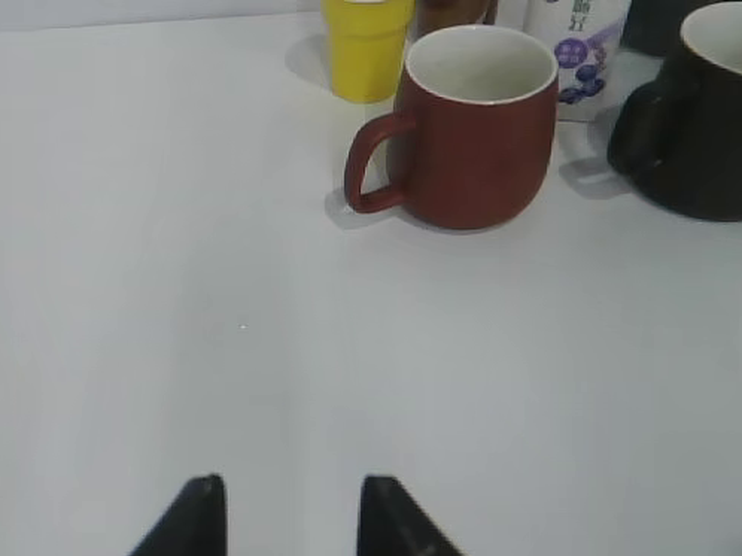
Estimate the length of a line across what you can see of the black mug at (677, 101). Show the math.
Actual span ≈ 9.5 cm
Edge pixels: (677, 32), (677, 213)
Apparent span = 213 - 32 = 181 px
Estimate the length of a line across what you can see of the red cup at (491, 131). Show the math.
Actual span ≈ 8.5 cm
Edge pixels: (394, 112), (551, 143)
Apparent span = √((551 - 394)² + (143 - 112)²) = 160 px
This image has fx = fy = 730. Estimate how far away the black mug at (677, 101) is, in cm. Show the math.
Distance from the camera = focal length · actual span / apparent span = 730 · 9.5 / 181 = 38.3 cm
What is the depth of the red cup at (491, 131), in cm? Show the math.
Distance from the camera = focal length · actual span / apparent span = 730 · 8.5 / 160 = 38.8 cm
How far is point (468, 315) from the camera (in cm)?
37.1
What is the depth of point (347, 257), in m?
0.405
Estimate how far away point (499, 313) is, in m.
0.370
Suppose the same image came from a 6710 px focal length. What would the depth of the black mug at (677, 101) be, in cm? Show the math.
Distance from the camera = focal length · actual span / apparent span = 6710 · 9.5 / 181 = 352.2 cm
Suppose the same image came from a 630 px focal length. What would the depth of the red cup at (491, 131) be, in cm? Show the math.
Distance from the camera = focal length · actual span / apparent span = 630 · 8.5 / 160 = 33.5 cm
